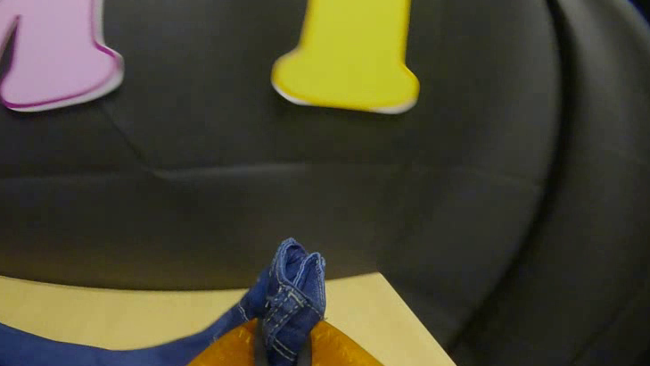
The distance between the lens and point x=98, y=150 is 22.6cm.
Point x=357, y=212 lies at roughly 39.2cm from the camera.
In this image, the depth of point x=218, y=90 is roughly 25.2cm.
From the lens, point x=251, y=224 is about 34.4cm away.
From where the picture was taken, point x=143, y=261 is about 31.7cm away.
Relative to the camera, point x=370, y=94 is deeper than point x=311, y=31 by 5.7cm.
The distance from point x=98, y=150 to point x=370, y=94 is 31.1cm.
